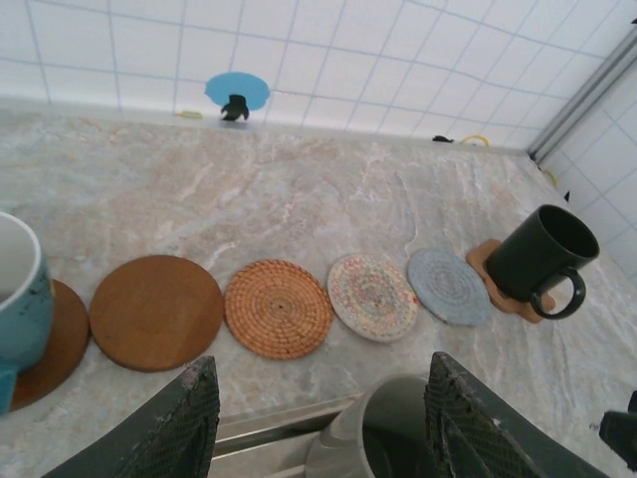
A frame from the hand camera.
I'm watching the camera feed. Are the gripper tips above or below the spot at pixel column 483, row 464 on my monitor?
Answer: The gripper tips appear above the spot at pixel column 483, row 464 in the 2D image.
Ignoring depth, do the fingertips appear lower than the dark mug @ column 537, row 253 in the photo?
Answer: Yes.
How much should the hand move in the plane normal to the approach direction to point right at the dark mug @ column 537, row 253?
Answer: To center the dark mug @ column 537, row 253 on the tool axis, the gripper moves 24.7 centimetres right and 14.1 centimetres down.
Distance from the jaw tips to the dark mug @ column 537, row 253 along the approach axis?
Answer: About 31.4 centimetres along the axis.
